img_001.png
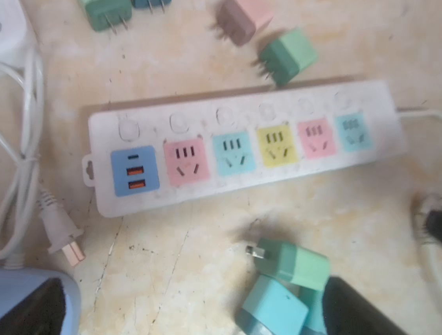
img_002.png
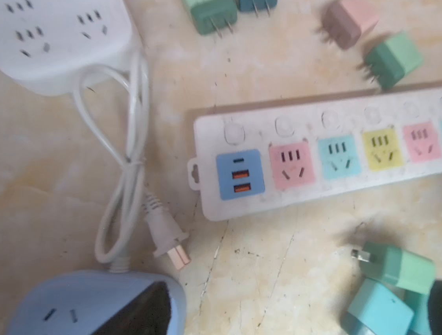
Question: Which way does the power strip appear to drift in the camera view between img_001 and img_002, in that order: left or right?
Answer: Right.

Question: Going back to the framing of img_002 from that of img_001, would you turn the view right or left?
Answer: Left.

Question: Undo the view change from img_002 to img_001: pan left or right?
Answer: Left.

